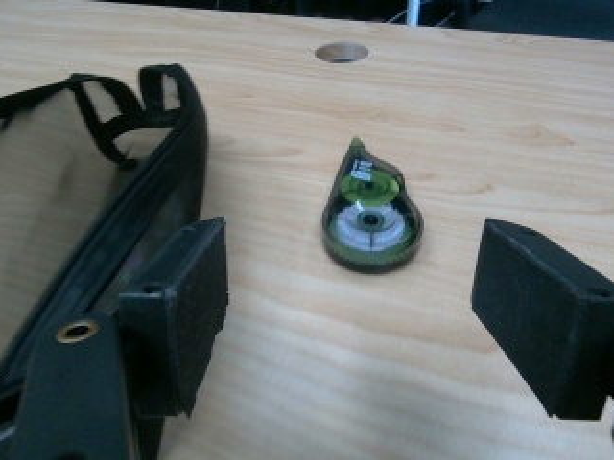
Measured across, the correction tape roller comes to 0.050m.
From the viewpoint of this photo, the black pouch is 0.258m away.
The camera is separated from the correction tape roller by 0.204m.
